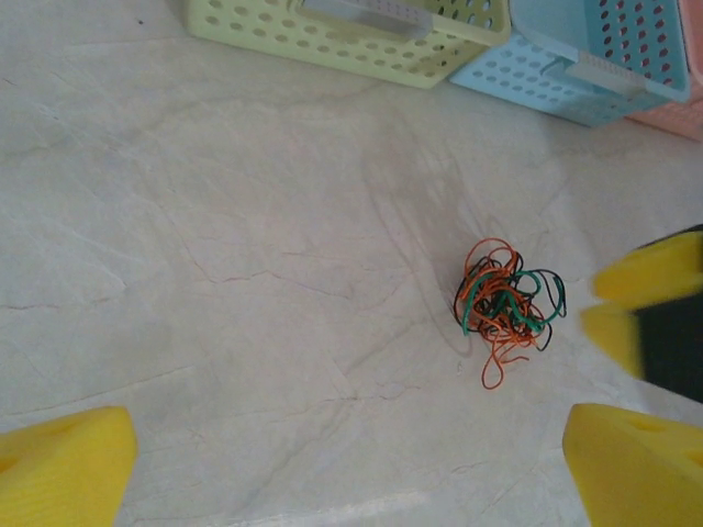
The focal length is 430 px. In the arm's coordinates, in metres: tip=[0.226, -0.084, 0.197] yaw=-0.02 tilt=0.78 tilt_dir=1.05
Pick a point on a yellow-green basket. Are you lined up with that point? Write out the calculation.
Yellow-green basket: pixel (279, 27)
Where the gripper would land if lowered vertically: (215, 385)
Gap right in the image ≈ 0.021 m
Gap up in the image ≈ 0.217 m
Image right, in the arm's axes = (cos(yaw), sin(yaw)) = (cos(-0.02), sin(-0.02)) = (1.000, -0.020)
Image up, in the arm's axes = (-sin(yaw), cos(yaw)) = (0.020, 1.000)
Move = gap right × image right + gap up × image up = 0.021 × (1.000, -0.020) + 0.217 × (0.020, 1.000) = (0.025, 0.217) m
New position = tip + move = (0.226, -0.084) + (0.025, 0.217) = (0.251, 0.133) m
Length of the move = √(0.025² + 0.217²) = 0.218 m
Lined up (within 0.02 m)? 0.218 ≥ 0.02, so no
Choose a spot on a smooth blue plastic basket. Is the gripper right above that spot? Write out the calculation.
Smooth blue plastic basket: pixel (591, 63)
Where the gripper would land if lowered vertically: (215, 385)
Gap right in the image ≈ 0.241 m
Gap up in the image ≈ 0.225 m
Image right, in the arm's axes = (cos(yaw), sin(yaw)) = (cos(-0.02), sin(-0.02)) = (1.000, -0.020)
Image up, in the arm's axes = (-sin(yaw), cos(yaw)) = (0.020, 1.000)
Move = gap right × image right + gap up × image up = 0.241 × (1.000, -0.020) + 0.225 × (0.020, 1.000) = (0.245, 0.220) m
New position = tip + move = (0.226, -0.084) + (0.245, 0.220) = (0.471, 0.136) m
Length of the move = √(0.245² + 0.220²) = 0.329 m
Lined up (within 0.02 m)? 0.329 ≥ 0.02, so no
